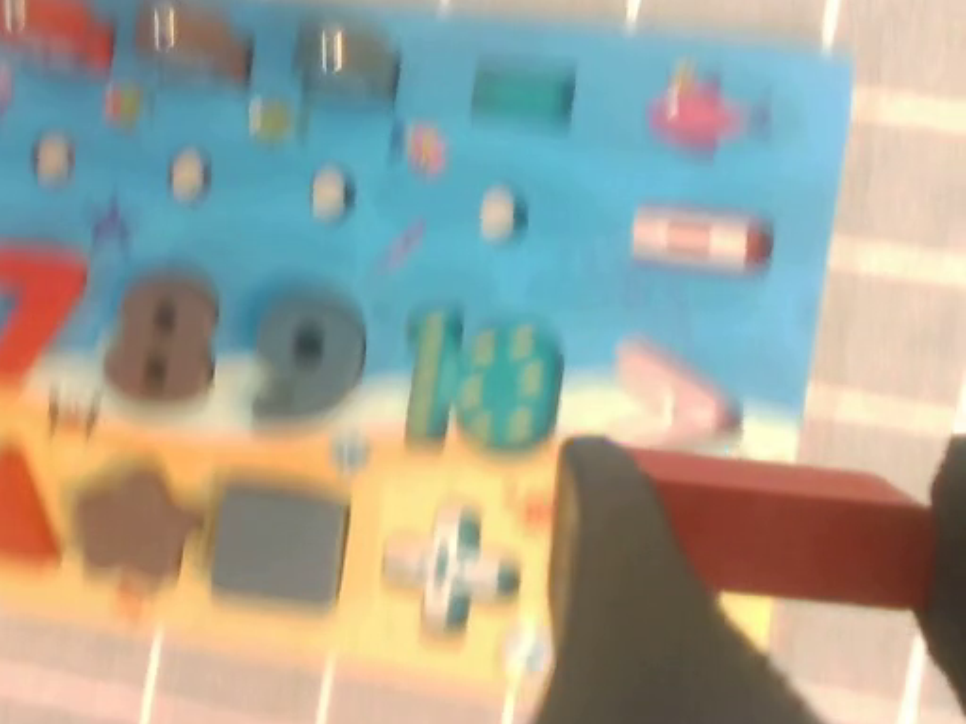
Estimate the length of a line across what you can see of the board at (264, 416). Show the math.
Physical size ~ 17.9 cm
Opposite edges: (240, 650), (307, 3)
Size in pixels = sqrt((307 - 240)**2 + (650 - 3)**2) = 650 px
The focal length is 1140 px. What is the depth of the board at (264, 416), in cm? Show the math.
Depth = focal length * physical size / size in pixels = 1140 * 17.9 / 650 = 31.4 cm
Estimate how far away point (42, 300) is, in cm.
32.0
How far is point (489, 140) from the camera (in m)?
0.303
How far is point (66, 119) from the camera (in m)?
0.320
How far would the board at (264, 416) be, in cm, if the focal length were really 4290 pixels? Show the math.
Depth = focal length * physical size / size in pixels = 4290 * 17.9 / 650 = 118.1 cm
